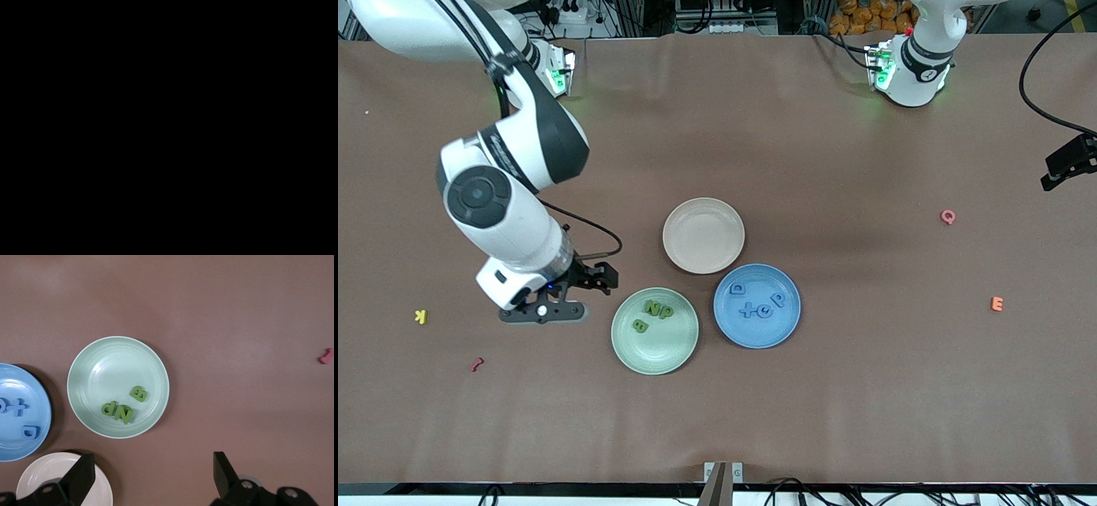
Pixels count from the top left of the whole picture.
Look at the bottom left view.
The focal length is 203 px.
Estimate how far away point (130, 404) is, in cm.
41.2
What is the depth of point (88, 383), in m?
0.408
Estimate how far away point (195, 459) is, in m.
0.424
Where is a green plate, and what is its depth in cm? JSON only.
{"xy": [104, 364], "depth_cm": 40.7}
